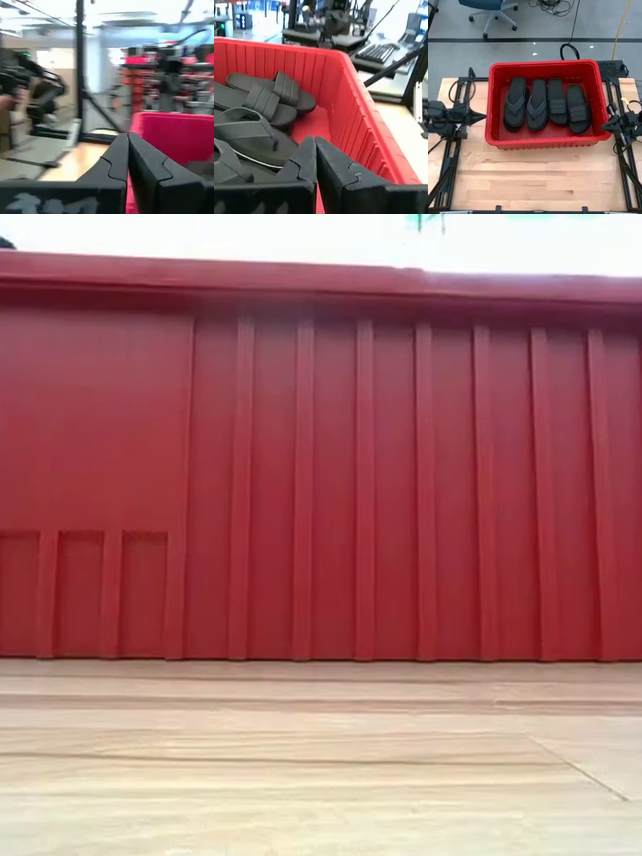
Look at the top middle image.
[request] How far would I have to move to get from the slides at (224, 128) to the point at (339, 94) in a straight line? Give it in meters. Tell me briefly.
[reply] Measured in 3D, the distance from the slides at (224, 128) to the point at (339, 94) is 0.299 m.
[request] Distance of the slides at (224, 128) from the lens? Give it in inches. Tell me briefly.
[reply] The slides at (224, 128) appears at a camera distance of 12.7 in.
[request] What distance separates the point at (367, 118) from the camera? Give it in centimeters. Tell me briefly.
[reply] The camera sees the point at (367, 118) at a depth of 29.3 cm.
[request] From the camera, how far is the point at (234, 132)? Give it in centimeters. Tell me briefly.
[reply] In camera coordinates, the point at (234, 132) has a depth of 32.4 cm.
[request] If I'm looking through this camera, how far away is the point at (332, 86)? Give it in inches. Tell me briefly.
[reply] The point at (332, 86) lies at roughly 24.4 in from the camera.
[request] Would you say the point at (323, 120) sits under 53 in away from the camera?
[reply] yep
